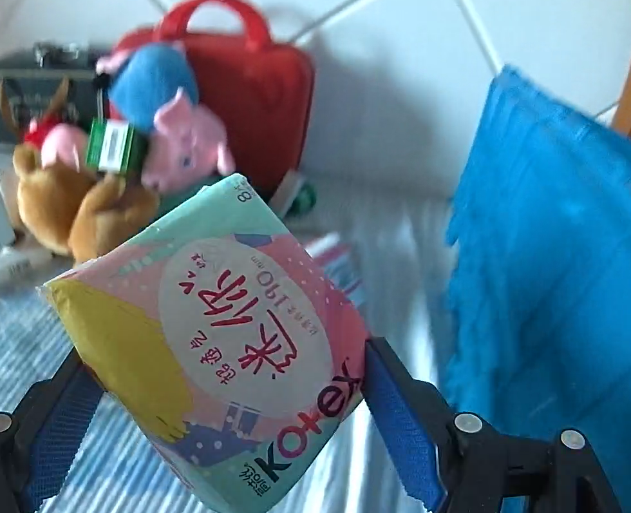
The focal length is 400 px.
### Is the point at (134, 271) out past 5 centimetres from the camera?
Yes.

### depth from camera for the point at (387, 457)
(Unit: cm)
It's roughly 33.7 centimetres from the lens.

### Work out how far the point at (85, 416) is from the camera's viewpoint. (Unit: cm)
Maybe 8.4 centimetres.

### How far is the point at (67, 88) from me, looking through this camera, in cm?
Somewhere near 49.2 centimetres.

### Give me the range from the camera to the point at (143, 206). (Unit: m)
It's 0.388 metres away.

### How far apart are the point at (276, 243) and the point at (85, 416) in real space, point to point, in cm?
The distance is about 7.2 centimetres.

